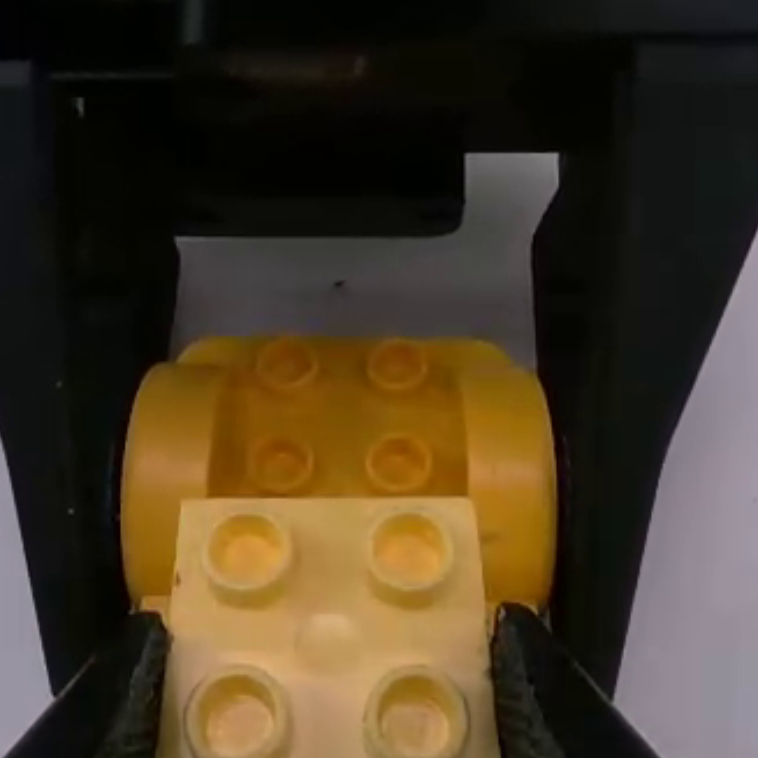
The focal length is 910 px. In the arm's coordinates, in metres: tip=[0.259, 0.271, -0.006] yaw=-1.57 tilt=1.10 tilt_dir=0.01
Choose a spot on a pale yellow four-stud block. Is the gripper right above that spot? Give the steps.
Pale yellow four-stud block: at (325, 691)
Where the gripper would land: (333, 661)
Error right in the picture ≈ -0.001 m
Error up in the picture ≈ -0.005 m
Picture right, in the arm's axes = (cos(yaw), sin(yaw)) = (cos(-1.57), sin(-1.57)) = (0.001, -1.000)
Picture up, in the arm's axes = (-sin(yaw), cos(yaw)) = (1.000, 0.001)
Move = error right × picture right + error up × picture up = -0.001 × (0.001, -1.000) + (-0.005) × (1.000, 0.001) = (-0.005, 0.001) m
Target = tip + move = (0.259, 0.271) + (-0.005, 0.001) = (0.254, 0.272) m
Length of the move = √((-0.005)² + 0.001²) = 0.005 m
Lined up (within 0.02 m)? 0.005 < 0.02, so yes
